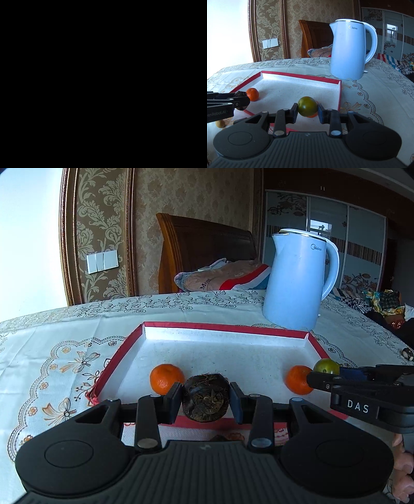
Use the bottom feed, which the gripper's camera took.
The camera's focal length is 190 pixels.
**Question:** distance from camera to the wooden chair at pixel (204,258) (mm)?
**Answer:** ~1410 mm

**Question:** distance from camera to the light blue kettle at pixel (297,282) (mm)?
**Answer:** ~388 mm

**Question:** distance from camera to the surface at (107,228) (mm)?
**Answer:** ~733 mm

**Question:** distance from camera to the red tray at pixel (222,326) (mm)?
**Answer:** ~343 mm

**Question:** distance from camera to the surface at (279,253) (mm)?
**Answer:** ~395 mm

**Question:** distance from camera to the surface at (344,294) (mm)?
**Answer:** ~1619 mm

